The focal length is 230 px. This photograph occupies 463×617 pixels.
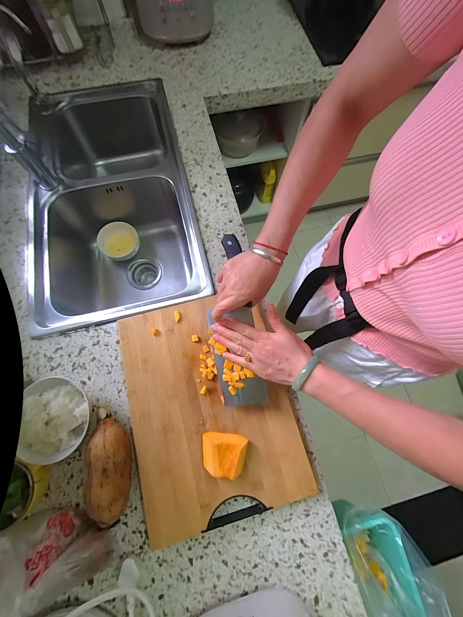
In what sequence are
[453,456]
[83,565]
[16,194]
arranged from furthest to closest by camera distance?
1. [16,194]
2. [83,565]
3. [453,456]

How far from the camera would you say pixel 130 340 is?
1.553 feet

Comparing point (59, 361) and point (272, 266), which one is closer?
point (272, 266)

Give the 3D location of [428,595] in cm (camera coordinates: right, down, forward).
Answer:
(36.4, 53.0, 43.3)

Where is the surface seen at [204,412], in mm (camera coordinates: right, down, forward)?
(-50, 195, 440)

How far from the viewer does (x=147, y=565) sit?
39.1 cm

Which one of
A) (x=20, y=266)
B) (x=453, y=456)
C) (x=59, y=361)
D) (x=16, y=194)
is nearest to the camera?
(x=453, y=456)

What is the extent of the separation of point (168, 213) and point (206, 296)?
15.53 inches

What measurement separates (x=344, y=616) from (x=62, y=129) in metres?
1.310

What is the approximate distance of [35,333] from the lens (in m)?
0.493

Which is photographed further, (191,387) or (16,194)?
(16,194)

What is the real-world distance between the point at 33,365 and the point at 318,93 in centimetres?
115.5

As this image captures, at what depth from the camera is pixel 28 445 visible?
1.279 ft

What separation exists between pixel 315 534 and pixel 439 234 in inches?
19.86

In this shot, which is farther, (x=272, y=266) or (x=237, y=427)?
(x=237, y=427)

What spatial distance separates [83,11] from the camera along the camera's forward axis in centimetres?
71.0

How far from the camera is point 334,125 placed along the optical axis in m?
0.294

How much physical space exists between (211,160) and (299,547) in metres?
0.871

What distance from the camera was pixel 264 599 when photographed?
0.359m

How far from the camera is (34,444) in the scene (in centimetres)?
39.1

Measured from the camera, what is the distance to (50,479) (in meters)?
0.417

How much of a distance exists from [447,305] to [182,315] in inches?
16.04

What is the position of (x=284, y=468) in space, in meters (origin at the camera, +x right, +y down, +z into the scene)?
(0.094, 0.284, 0.416)
